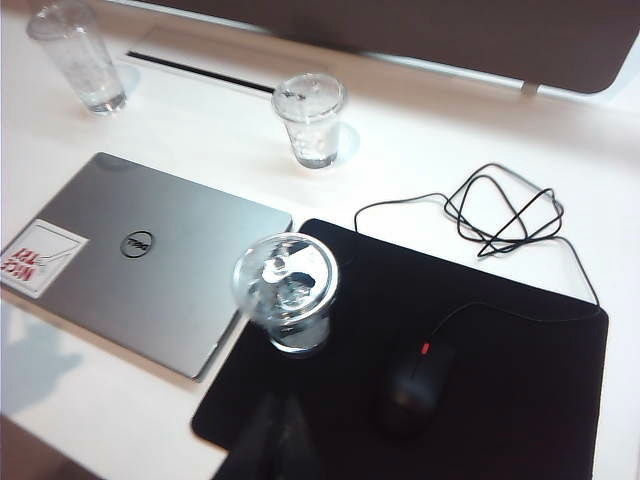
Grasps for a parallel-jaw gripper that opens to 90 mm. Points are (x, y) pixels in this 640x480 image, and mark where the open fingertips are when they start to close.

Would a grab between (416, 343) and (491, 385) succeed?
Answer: No

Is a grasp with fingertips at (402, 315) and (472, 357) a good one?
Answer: No

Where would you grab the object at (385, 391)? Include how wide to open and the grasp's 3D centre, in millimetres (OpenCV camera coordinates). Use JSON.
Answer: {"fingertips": [[375, 364], [452, 398]], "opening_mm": 81, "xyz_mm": [88, 143, 459]}

